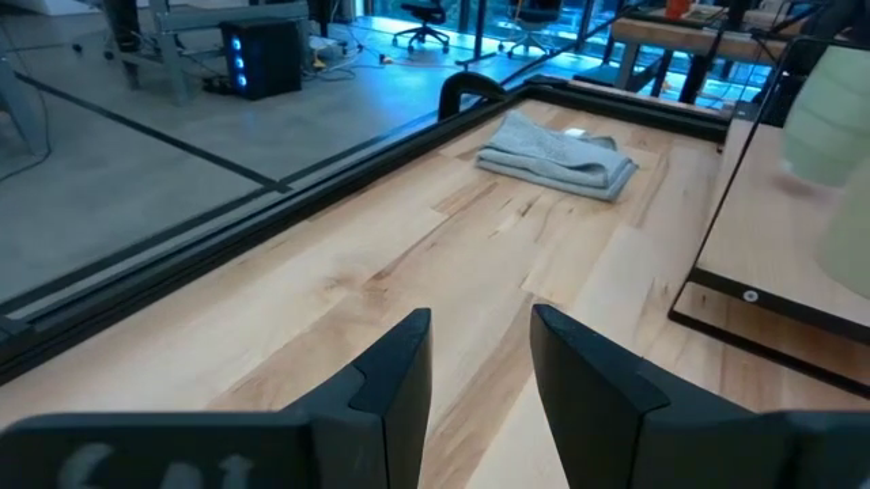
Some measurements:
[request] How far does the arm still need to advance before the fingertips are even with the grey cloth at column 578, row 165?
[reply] 379 mm
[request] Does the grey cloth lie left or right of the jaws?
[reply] Right
